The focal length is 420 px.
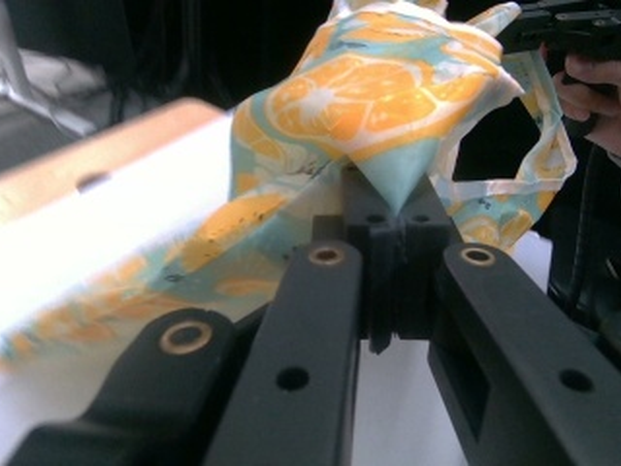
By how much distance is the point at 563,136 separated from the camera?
28.1 cm

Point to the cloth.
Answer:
(365,98)

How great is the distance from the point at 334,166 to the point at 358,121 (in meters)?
0.020

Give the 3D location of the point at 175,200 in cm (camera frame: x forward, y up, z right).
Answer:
(49.1, 3.6, -15.1)

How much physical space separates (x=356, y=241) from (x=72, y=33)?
6.045 feet

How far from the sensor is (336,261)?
80 millimetres

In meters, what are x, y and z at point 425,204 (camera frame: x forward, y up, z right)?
(0.098, 0.007, 0.027)

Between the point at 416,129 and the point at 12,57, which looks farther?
the point at 12,57

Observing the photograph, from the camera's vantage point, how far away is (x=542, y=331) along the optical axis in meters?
0.058

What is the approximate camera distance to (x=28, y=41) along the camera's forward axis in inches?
63.68

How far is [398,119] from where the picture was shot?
107 mm

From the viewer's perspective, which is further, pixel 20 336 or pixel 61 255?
pixel 61 255

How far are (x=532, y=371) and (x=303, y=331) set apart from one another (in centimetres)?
3.1

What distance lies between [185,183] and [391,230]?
18.11 inches

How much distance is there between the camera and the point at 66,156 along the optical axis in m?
0.543

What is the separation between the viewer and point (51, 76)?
6.114 feet

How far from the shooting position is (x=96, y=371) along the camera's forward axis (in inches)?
12.78

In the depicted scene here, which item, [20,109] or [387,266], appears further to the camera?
[20,109]
